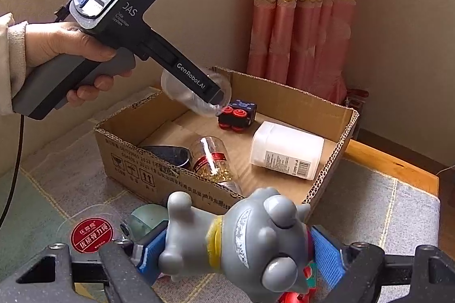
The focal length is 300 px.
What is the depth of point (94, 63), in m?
0.233
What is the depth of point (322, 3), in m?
0.812
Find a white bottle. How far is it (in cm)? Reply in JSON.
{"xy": [281, 149], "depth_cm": 35.4}
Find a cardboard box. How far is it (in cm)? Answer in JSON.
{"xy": [157, 120], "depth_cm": 42.4}
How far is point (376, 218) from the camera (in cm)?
35.3
